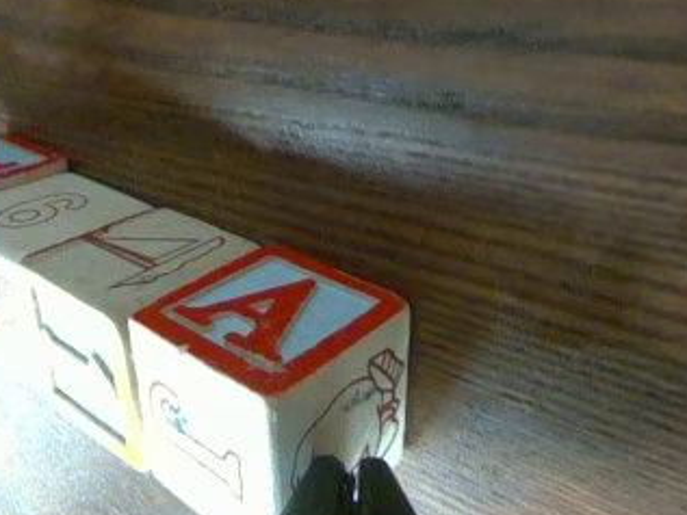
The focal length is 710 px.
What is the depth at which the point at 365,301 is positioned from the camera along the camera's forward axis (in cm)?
10.3

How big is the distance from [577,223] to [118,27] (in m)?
0.090

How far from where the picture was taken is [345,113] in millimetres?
100

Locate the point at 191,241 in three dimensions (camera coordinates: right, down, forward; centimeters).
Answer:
(-2.6, -0.3, 12.2)

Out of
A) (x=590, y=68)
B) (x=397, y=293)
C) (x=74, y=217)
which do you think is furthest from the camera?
(x=74, y=217)

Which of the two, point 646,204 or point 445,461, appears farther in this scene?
point 445,461

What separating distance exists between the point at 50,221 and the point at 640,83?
0.103 m

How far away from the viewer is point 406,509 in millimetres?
77

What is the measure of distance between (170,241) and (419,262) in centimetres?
4.6

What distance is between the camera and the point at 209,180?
0.410 feet

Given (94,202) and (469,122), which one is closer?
(469,122)

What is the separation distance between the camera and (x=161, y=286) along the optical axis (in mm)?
108

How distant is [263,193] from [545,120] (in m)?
0.052

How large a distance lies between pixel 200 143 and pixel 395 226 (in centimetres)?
4.2

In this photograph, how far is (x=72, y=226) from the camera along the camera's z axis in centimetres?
12.8

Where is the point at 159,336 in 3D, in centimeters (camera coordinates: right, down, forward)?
(-2.5, 1.0, 9.4)

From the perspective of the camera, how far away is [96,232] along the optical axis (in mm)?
126

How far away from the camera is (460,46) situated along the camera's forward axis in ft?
0.277

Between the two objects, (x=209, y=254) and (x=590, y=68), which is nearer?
(x=590, y=68)

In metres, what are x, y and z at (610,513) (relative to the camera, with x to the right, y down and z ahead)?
(0.036, 0.035, 0.096)

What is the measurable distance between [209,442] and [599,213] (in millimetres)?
58

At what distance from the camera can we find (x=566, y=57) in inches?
3.01

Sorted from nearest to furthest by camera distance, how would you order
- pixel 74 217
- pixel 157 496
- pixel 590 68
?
pixel 590 68 < pixel 74 217 < pixel 157 496
